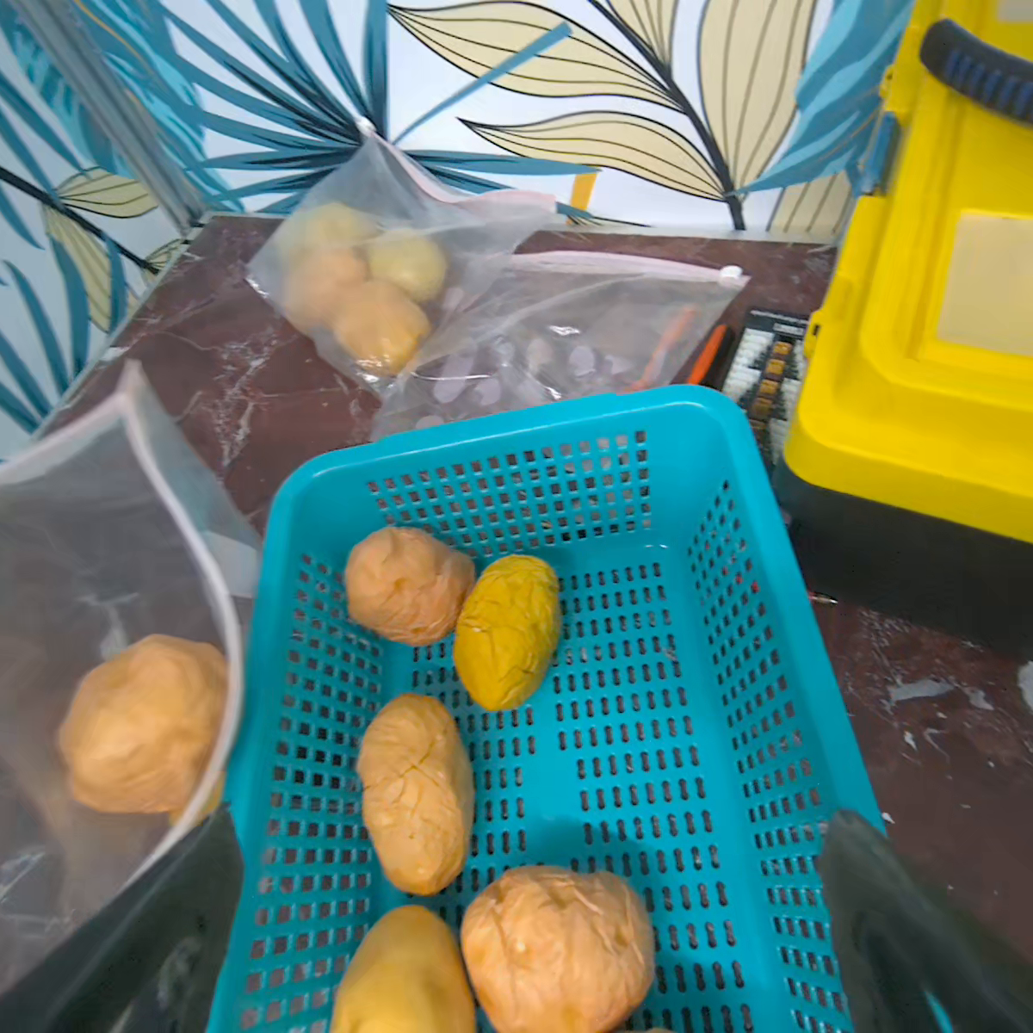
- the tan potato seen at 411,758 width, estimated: 5.5 cm
